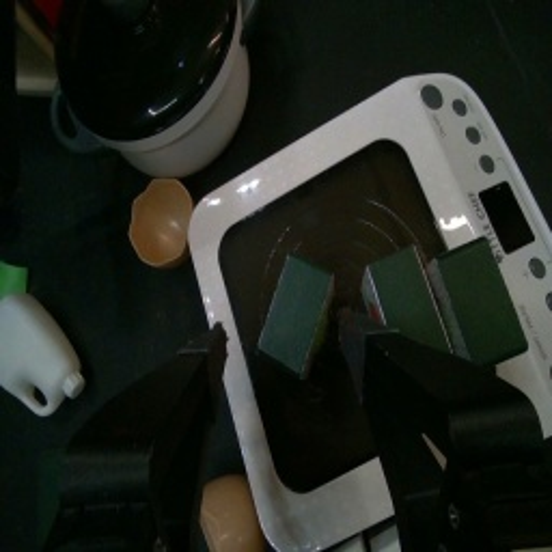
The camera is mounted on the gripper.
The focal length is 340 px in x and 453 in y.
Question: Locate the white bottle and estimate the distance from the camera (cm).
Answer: (35,356), 21.9 cm

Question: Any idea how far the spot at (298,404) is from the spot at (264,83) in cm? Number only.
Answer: 17.3

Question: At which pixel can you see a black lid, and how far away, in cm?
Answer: (156,87), 18.6 cm

